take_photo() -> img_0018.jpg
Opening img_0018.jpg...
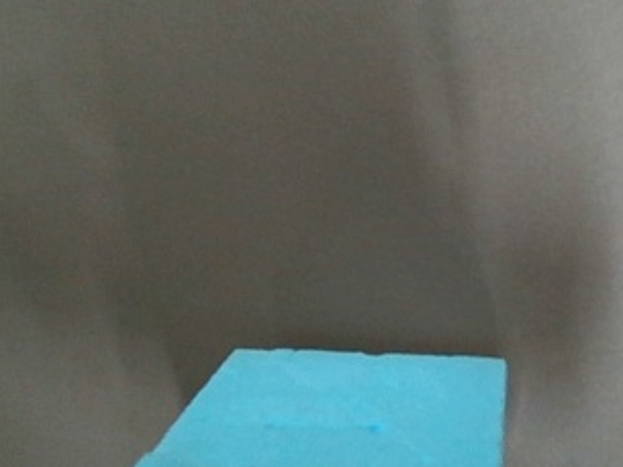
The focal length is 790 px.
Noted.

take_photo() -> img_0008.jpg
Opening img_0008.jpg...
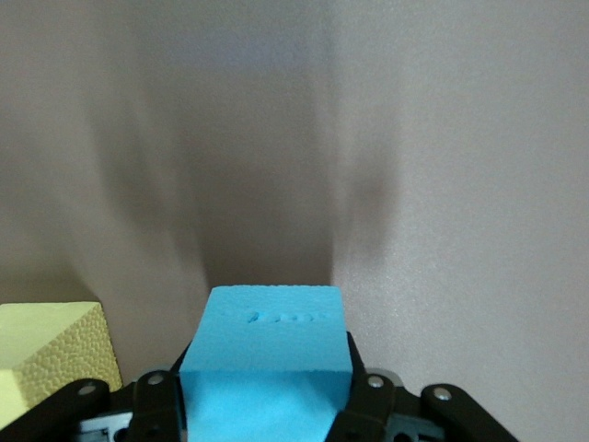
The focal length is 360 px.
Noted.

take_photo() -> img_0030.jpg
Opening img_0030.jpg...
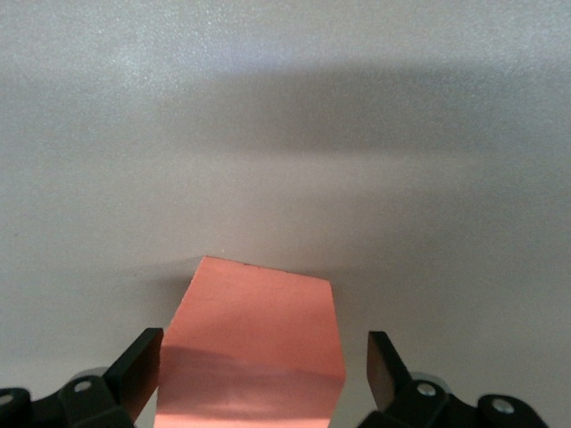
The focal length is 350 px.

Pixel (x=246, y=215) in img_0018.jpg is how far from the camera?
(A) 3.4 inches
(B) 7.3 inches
(B) 7.3 inches
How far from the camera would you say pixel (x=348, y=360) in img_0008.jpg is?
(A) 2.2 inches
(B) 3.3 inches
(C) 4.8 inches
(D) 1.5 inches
(C) 4.8 inches
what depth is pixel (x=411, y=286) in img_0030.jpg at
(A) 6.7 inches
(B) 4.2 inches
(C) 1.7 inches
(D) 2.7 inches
(A) 6.7 inches
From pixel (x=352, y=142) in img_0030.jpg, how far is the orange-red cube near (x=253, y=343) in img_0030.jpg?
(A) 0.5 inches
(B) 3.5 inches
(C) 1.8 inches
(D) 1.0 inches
(B) 3.5 inches
